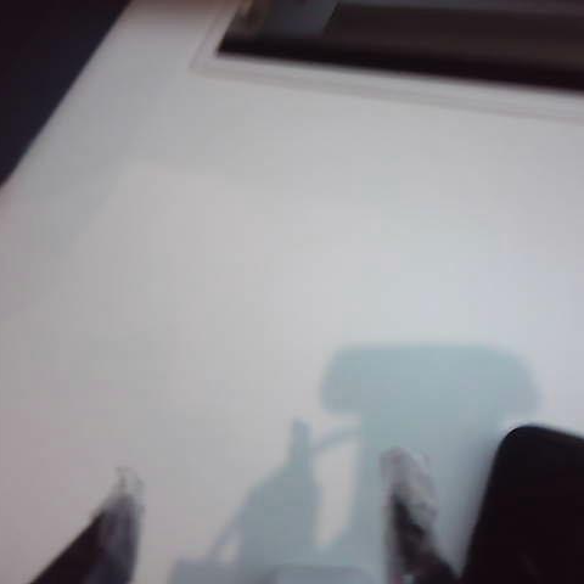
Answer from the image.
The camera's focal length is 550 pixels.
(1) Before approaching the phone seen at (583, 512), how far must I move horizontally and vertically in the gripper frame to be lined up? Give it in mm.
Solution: Move the gripper 101 mm to the right and 83 mm down.
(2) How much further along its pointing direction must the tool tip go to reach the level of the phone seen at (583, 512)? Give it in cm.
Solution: 6 cm.
